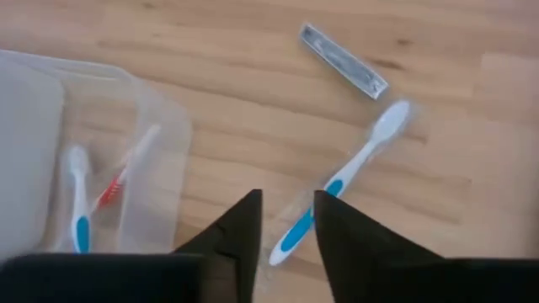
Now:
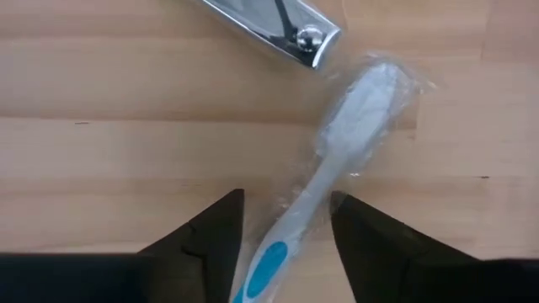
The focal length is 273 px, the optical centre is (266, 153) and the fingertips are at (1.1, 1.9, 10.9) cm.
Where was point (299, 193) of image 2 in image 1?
[353, 156]
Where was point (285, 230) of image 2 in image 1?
[343, 174]
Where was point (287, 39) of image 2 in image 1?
[365, 86]
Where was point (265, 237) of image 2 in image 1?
[332, 177]
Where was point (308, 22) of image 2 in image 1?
[375, 79]
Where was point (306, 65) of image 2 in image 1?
[371, 98]
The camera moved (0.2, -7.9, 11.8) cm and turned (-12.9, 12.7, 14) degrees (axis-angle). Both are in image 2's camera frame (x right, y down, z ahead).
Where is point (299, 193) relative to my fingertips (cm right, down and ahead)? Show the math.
Same point in image 1: (353, 156)
Lens distortion: small
Without the rotation = (353, 156) rotated by (12.9, -12.7, -14) degrees = (282, 81)
Parallax in y = 81 - 193 = -112 px
Pixels from centre = 81 - 153 = -72 px
Depth = (focal length * move down - pixels from centre * move ahead) / parallax = (273 * (-7.9) - (-72) * 11.8) / (-112) = (-2156.7 - (-849.6)) / (-112) = -1307.1 / (-112) = 11.7 cm
Right of the camera = (x - centre x) * depth / focal length = (299 - 266) * 11.7 / 273 = 1.4 cm
Down from the camera = (y - centre y) * depth / focal length = (193 - 153) * 11.7 / 273 = 1.7 cm
From the fingertips = (right, down, depth) - fingertips = (1.4, 1.7, 11.7) - (1.1, 1.9, 10.9) = (0.3, -0.2, 0.8) cm
Between the fingers? maybe
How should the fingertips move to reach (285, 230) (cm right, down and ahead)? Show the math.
Same point in image 1: (343, 174)
Lens distortion: small
Without the rotation = (343, 174) rotated by (12.9, -12.7, -14) degrees = (277, 101)
Parallax in y = 101 - 230 = -129 px
Pixels from centre = 101 - 153 = -52 px
Depth = (focal length * move down - pixels from centre * move ahead) / parallax = (273 * (-7.9) - (-52) * 11.8) / (-129) = (-2156.7 - (-613.6)) / (-129) = -1543.1 / (-129) = 12.0 cm
Right of the camera = (x - centre x) * depth / focal length = (285 - 266) * 12.0 / 273 = 0.8 cm
Down from the camera = (y - centre y) * depth / focal length = (230 - 153) * 12.0 / 273 = 3.4 cm
From the fingertips = (right, down, depth) - fingertips = (0.8, 3.4, 12.0) - (1.1, 1.9, 10.9) = (-0.3, 1.5, 1.1) cm
Between the fingers? maybe
